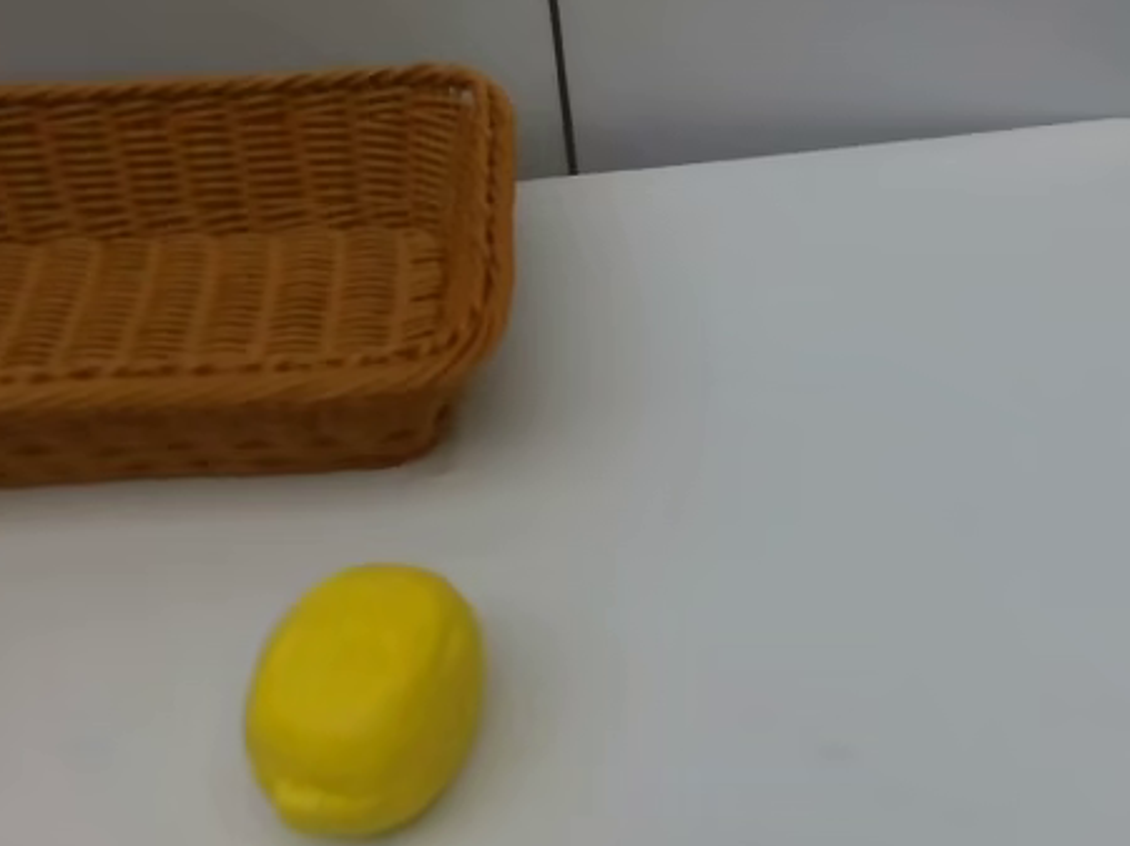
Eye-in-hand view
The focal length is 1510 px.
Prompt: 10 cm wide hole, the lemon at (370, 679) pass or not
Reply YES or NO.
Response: YES

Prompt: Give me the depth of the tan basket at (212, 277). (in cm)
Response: 62.5

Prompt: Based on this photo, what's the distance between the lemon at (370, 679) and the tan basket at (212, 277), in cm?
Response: 28.6

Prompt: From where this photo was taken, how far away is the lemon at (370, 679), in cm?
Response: 40.9

